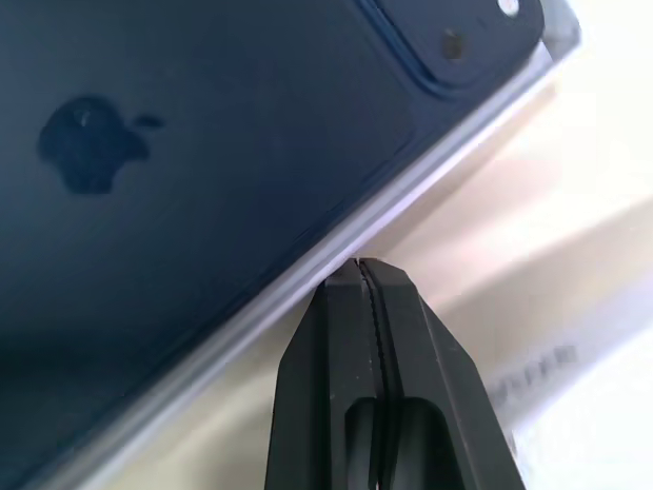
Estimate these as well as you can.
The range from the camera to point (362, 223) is 87 millimetres.
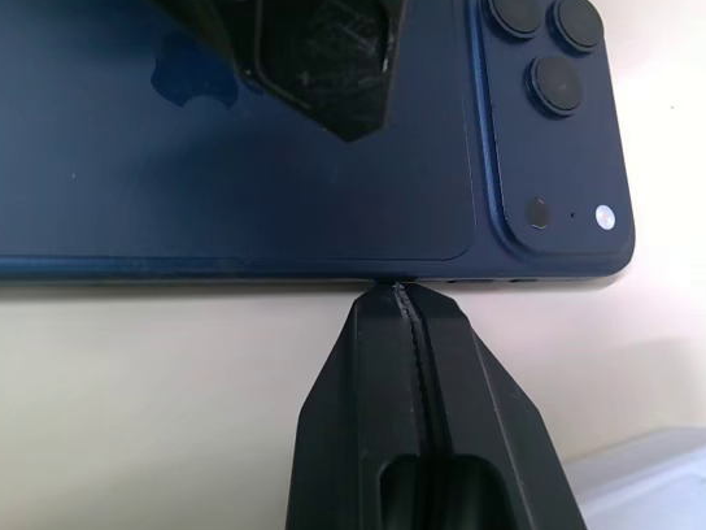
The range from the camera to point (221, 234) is 84 millimetres.
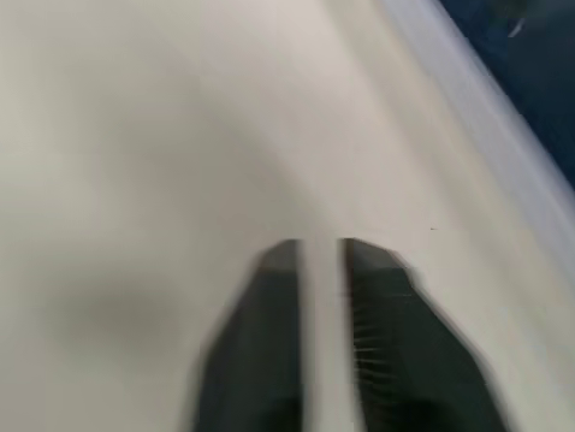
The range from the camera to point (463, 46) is 138 millimetres.
